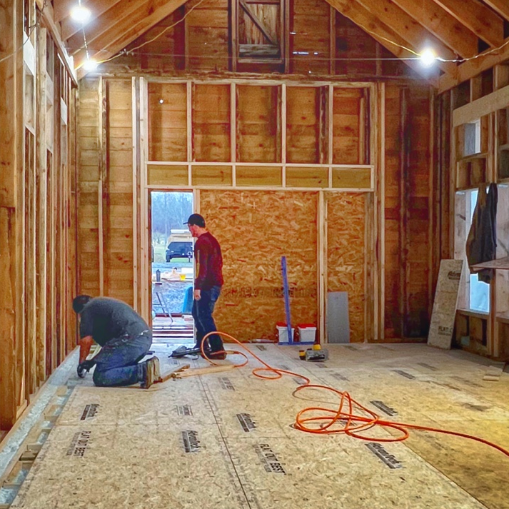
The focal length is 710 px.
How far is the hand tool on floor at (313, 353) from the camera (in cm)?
824.2
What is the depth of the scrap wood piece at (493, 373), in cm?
729.3
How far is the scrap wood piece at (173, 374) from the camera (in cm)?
690.8
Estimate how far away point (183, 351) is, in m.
8.379
